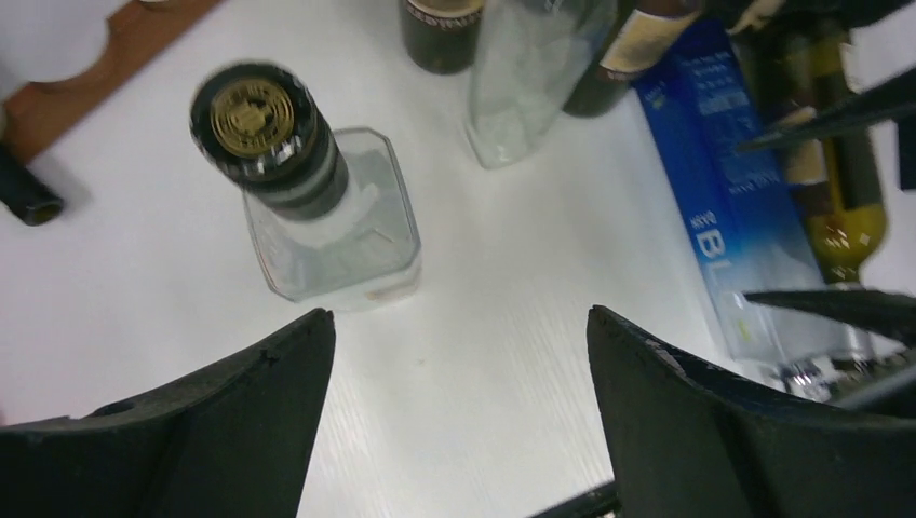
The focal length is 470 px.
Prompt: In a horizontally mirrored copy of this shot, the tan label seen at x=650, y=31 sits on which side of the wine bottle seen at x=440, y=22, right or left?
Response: left

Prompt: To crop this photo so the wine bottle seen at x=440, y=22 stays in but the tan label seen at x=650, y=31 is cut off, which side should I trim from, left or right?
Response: right

